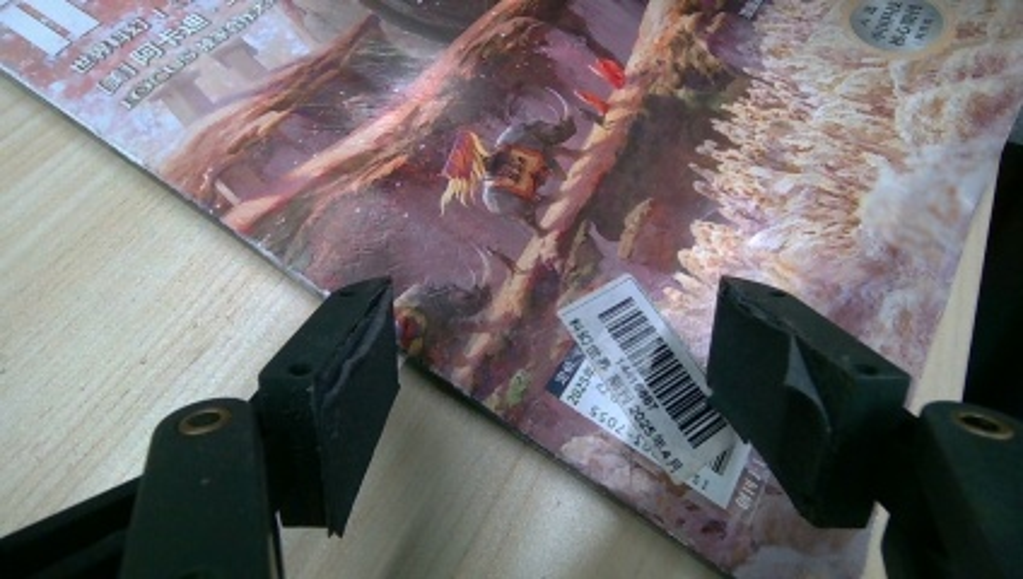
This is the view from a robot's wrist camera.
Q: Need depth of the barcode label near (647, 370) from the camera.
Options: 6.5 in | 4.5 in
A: 4.5 in
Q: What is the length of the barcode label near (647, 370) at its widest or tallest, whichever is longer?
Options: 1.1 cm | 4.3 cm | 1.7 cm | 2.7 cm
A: 4.3 cm
